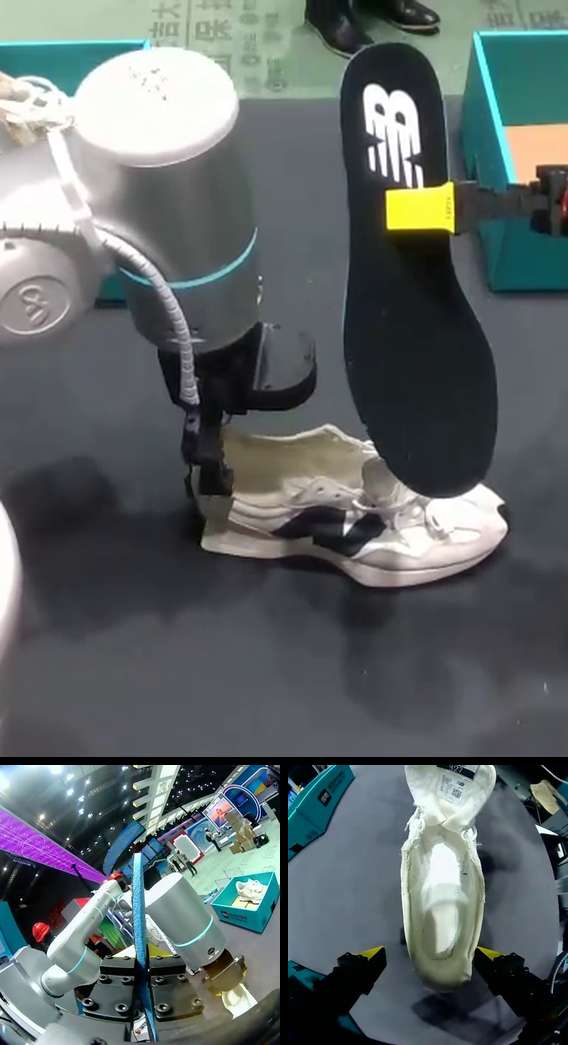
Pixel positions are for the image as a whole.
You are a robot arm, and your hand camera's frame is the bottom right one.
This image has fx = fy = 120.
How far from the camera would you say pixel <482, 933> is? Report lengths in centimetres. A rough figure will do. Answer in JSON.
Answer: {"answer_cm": 19}
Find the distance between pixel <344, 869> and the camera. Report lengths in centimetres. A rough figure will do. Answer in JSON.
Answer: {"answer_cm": 21}
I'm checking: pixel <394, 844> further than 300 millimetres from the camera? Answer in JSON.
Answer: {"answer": false}
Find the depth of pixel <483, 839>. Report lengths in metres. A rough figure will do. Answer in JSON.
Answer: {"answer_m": 0.20}
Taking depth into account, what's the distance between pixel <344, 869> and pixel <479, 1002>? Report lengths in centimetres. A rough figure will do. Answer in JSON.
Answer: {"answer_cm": 39}
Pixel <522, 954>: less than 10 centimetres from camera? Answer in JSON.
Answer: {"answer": false}
